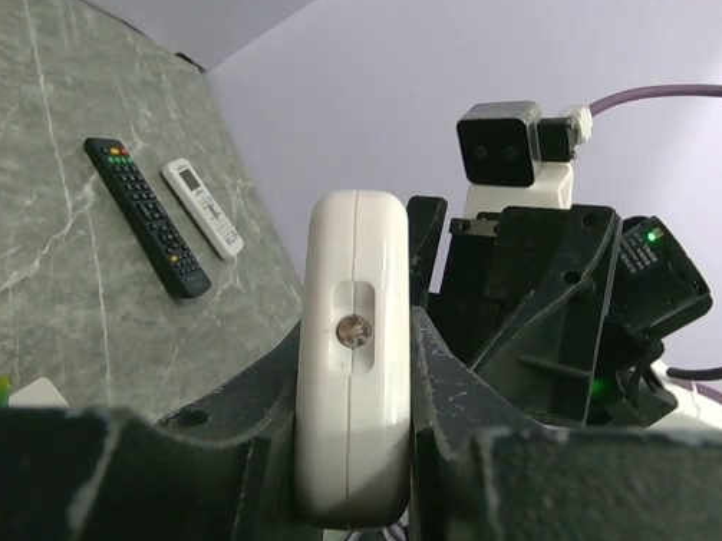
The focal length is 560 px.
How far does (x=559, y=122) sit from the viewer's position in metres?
0.281

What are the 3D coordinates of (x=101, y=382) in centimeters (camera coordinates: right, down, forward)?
(-20.0, 8.6, 44.7)

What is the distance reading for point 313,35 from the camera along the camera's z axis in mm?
903

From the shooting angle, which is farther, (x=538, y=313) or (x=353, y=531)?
(x=538, y=313)

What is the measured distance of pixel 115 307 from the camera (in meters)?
0.499

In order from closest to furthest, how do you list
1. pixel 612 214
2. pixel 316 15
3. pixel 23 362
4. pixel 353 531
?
pixel 353 531 → pixel 612 214 → pixel 23 362 → pixel 316 15

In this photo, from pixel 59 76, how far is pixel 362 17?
1.554 feet

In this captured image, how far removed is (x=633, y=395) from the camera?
355 mm

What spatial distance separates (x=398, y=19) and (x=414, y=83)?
4.20 inches

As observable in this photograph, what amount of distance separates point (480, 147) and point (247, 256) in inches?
20.33

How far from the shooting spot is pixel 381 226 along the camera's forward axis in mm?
91

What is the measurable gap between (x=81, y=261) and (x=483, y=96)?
0.598 m

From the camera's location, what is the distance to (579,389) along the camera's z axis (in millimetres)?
233

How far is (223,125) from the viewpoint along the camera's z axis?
2.968 ft

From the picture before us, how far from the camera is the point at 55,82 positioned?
572mm

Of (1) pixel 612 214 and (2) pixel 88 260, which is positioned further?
(2) pixel 88 260

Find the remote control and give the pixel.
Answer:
(356, 335)

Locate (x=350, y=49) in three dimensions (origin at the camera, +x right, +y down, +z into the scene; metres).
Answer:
(-0.015, -0.353, 0.885)
